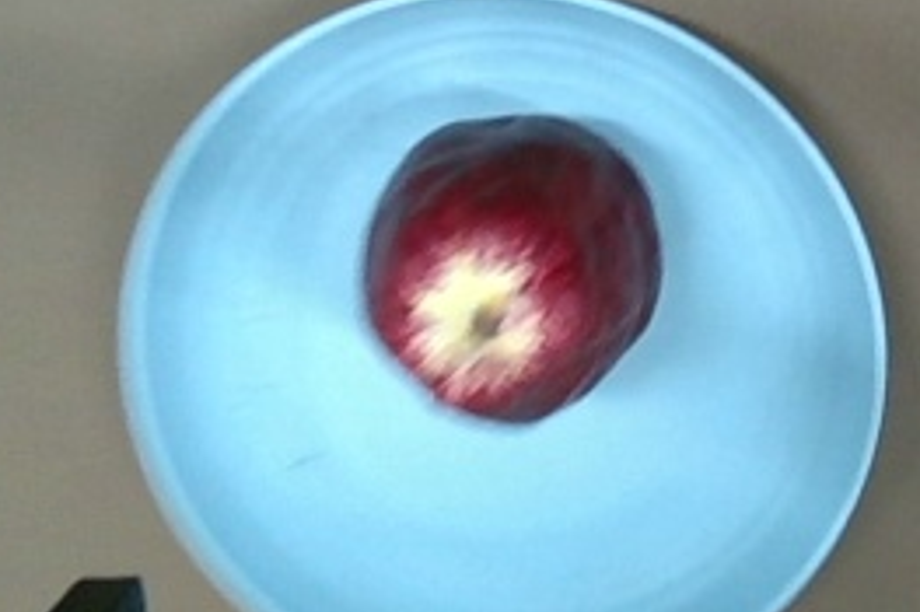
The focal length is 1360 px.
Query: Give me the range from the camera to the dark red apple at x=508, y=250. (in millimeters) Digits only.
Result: 286
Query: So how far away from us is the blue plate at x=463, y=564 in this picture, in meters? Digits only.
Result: 0.384
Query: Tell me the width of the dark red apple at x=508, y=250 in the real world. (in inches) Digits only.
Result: 2.7
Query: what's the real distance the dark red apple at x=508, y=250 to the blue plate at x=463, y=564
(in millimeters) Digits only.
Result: 139
